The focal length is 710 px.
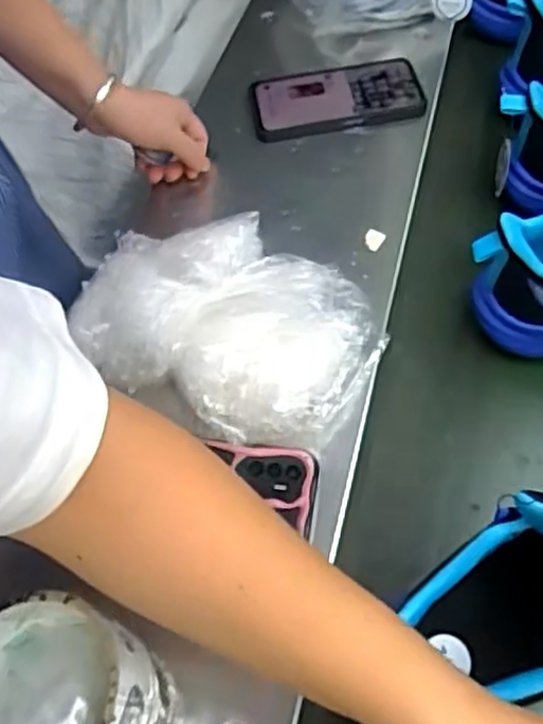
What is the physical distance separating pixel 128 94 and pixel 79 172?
0.54 m

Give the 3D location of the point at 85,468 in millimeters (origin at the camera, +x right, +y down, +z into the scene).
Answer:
(-73, 40, 299)

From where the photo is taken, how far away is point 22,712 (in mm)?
357

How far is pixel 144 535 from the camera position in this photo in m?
0.30

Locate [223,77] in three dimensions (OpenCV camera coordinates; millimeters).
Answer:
(-51, -310, 749)

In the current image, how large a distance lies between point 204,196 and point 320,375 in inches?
9.70

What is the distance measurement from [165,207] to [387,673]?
471mm

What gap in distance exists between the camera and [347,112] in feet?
2.17

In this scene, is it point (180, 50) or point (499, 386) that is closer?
point (499, 386)

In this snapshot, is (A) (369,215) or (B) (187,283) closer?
(B) (187,283)

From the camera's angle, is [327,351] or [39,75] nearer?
[327,351]

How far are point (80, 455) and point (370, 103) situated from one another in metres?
0.49

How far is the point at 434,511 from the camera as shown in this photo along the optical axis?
0.49m

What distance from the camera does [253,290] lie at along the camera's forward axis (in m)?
0.51

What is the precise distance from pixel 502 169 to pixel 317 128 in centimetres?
18.2

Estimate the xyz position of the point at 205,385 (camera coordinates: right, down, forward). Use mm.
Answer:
(-41, 13, 480)

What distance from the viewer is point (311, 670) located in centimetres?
29.1

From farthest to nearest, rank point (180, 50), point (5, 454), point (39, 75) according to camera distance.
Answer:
point (180, 50) > point (39, 75) > point (5, 454)

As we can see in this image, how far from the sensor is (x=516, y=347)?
0.52m

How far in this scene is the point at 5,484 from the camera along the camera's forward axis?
0.899 ft

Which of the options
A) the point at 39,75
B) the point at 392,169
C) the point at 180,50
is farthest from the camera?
the point at 180,50

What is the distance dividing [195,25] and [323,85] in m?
0.42

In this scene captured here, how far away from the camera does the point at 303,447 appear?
0.50 m
